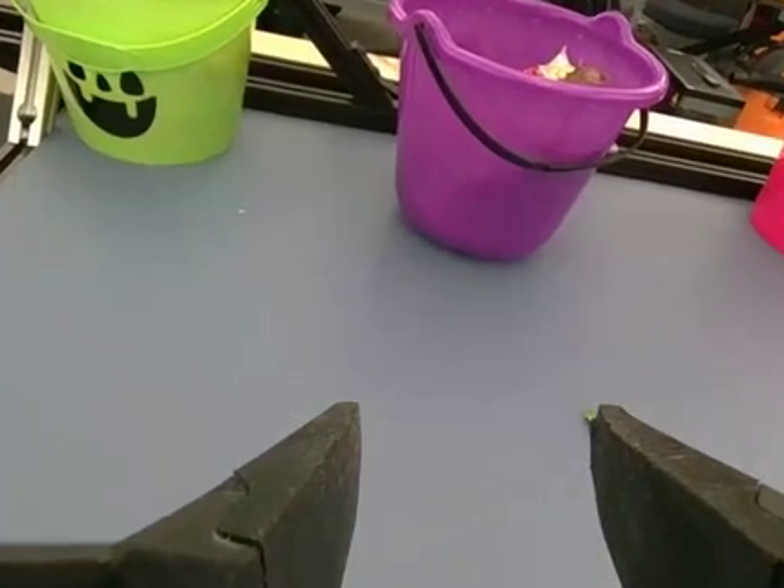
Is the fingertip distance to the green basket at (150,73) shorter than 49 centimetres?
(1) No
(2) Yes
2
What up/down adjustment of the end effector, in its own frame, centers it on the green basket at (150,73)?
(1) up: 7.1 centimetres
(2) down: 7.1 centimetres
1
